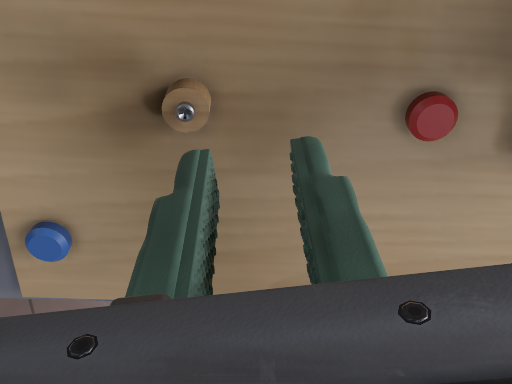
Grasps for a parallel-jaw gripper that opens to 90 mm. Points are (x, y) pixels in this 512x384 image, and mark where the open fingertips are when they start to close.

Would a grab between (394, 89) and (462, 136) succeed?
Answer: Yes

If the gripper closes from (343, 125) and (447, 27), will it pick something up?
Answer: No

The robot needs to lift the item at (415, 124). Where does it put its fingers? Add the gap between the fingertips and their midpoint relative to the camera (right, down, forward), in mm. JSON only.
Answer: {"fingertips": [[392, 145], [468, 81]], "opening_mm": 46, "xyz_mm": [87, -39, 235]}

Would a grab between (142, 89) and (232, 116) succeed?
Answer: Yes

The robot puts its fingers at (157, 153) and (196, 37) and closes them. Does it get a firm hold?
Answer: Yes

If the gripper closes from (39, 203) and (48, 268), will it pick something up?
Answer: Yes

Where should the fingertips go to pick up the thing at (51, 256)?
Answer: [[11, 218], [89, 255]]

